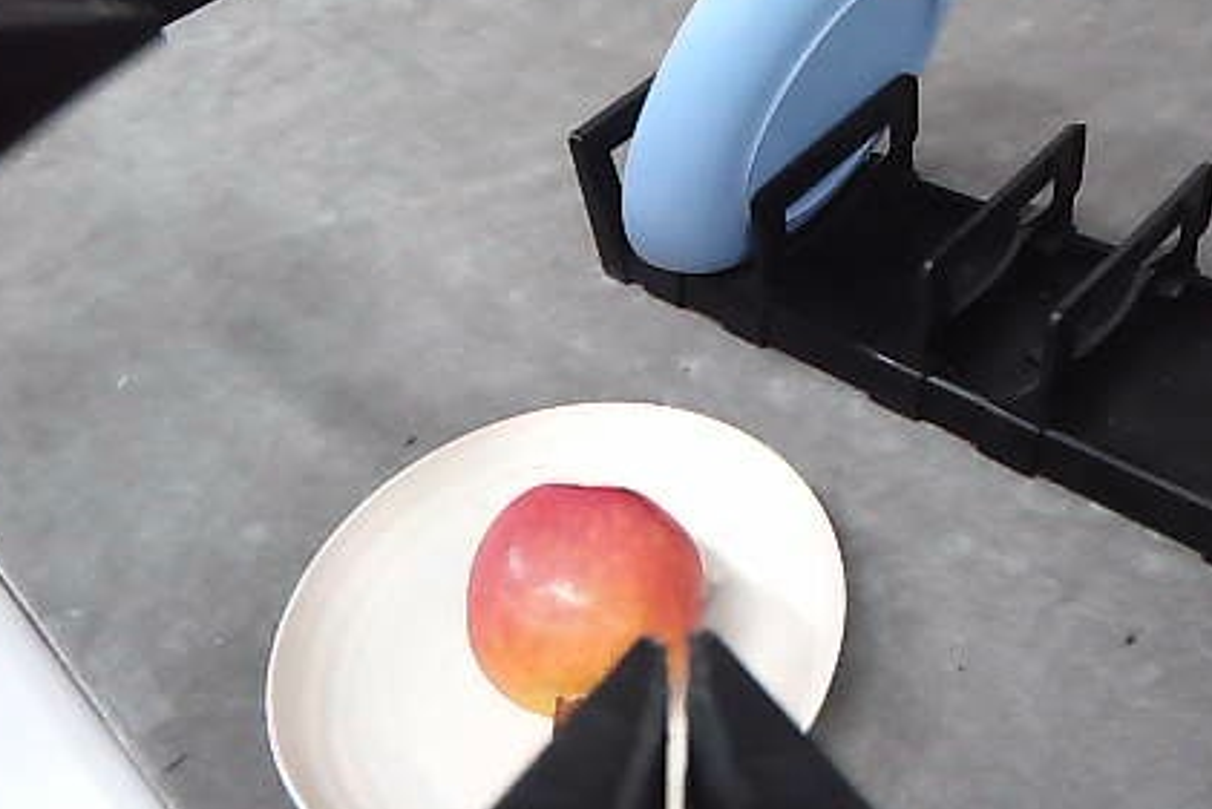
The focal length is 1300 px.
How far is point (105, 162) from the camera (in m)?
0.777
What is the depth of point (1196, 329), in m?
0.518
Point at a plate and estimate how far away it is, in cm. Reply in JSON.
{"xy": [372, 692], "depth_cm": 45.5}
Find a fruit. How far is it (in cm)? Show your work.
Position in the image: (577, 585)
Endpoints: (471, 642), (684, 528)
Apparent span = √((684 − 471)² + (642 − 528)²) = 242 px
True span ≈ 7.6 cm
Depth = focal length × true span ÷ apparent span = 1300 × 7.6 ÷ 242 = 40.8 cm
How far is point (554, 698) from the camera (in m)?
0.406
